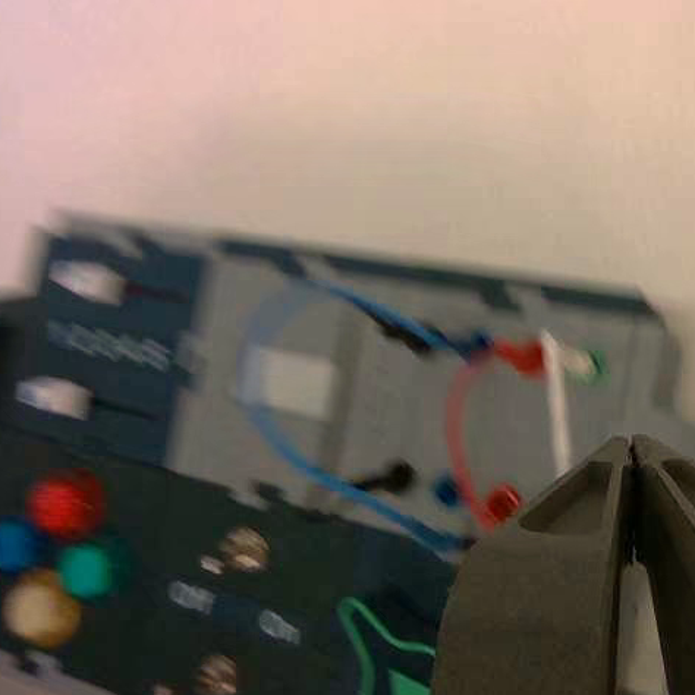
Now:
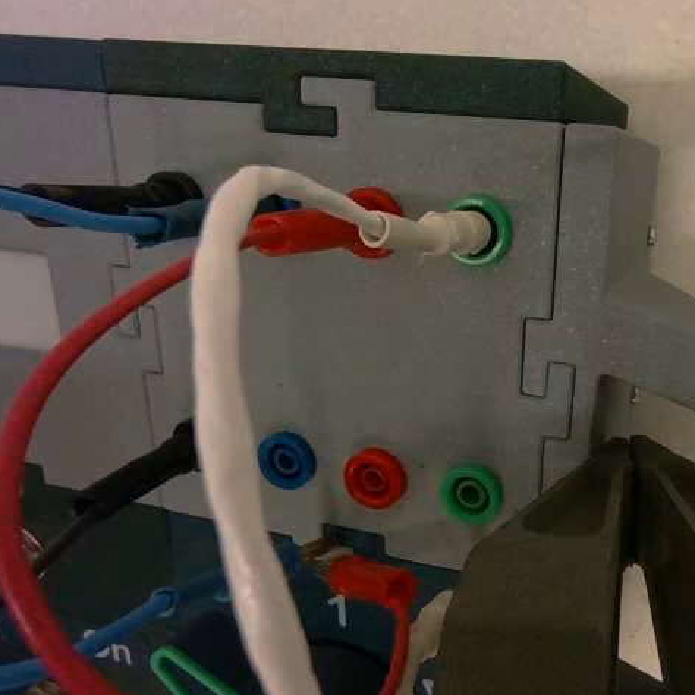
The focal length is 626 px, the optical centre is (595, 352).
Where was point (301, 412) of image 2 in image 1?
[467, 461]
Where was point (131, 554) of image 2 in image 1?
[323, 556]
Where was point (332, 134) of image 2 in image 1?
[517, 310]
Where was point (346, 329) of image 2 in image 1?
[505, 413]
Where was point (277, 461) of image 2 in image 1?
[445, 491]
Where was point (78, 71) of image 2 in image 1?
[394, 274]
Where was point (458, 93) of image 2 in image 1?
[586, 300]
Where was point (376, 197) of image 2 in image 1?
[537, 344]
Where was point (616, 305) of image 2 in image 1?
[654, 409]
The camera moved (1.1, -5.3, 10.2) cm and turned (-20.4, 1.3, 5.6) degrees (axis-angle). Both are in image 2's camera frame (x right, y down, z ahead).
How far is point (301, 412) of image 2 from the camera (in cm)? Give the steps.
Same point in image 1: (467, 461)
Lens distortion: small
With the camera's turn undone = (467, 461) rotated by (20.4, -1.3, -5.6) degrees = (453, 249)
Disparity in y = 249 − 412 = -163 px
Pixels from centre = 249 − 352 = -103 px
Depth = (focal length × move down − pixels from centre × move ahead) / disparity = (626 × (-5.3) − (-103) × 10.2) / (-163) = (-3317.8 − (-1050.6)) / (-163) = -2267.2 / (-163) = 13.9 cm
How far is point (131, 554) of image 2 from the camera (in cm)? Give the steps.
Same point in image 1: (323, 556)
Lens distortion: small
With the camera's turn undone = (323, 556) rotated by (20.4, -1.3, -5.6) degrees = (331, 352)
Disparity in y = 352 − 554 = -202 px
Pixels from centre = 352 − 352 = 0 px
Depth = (focal length × move down − pixels from centre × move ahead) / disparity = (626 × (-5.3) − 0 × 10.2) / (-202) = (-3317.8 − 0) / (-202) = -3317.8 / (-202) = 16.4 cm
